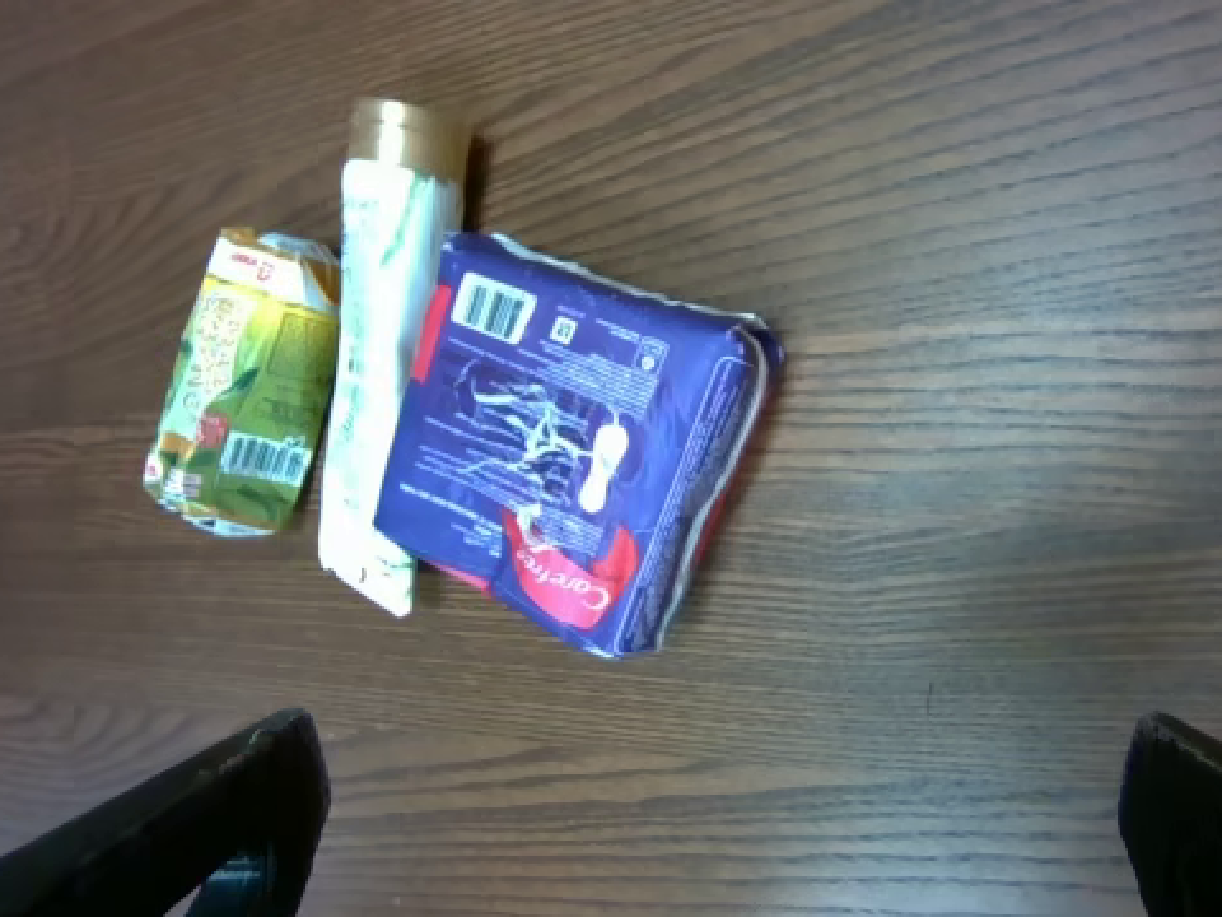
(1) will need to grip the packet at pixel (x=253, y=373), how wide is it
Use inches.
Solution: 3
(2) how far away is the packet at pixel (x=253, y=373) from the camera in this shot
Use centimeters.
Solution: 36
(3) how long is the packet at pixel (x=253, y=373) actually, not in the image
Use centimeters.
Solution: 14
